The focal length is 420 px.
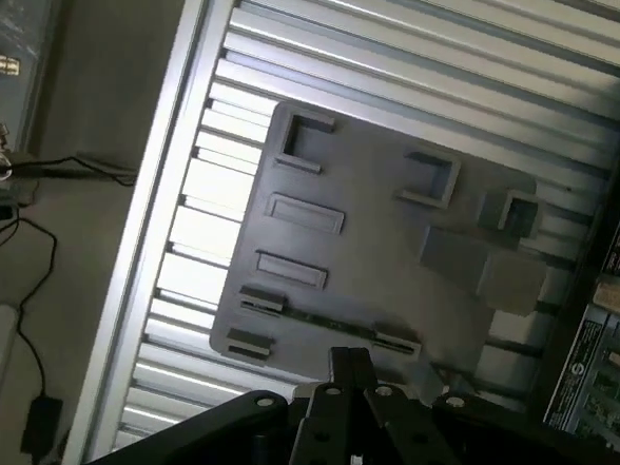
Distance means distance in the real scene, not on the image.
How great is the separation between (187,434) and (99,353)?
0.305m

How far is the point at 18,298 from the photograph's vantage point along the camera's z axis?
1266 mm

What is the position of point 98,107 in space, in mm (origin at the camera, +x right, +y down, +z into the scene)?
(-598, -355, 1177)

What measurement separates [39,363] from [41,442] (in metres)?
0.251

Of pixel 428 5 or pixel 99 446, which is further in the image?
pixel 99 446

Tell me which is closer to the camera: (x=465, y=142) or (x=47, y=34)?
(x=465, y=142)

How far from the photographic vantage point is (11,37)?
1055 mm

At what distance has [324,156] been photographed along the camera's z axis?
0.323 m

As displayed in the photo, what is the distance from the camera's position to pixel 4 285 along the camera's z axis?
1265 millimetres

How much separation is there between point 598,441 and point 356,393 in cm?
29.2

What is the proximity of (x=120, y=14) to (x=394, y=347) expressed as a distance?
124.0 centimetres

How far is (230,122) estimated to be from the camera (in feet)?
1.082

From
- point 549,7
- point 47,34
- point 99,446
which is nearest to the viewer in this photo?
point 549,7

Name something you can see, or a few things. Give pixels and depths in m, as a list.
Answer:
- strip (329,321): 0.334 m

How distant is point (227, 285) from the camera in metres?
0.333

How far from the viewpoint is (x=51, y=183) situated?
123.0 centimetres

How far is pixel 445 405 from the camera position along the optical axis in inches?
3.90

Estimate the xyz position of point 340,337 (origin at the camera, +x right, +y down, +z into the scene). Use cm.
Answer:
(2.4, 8.5, 33.5)
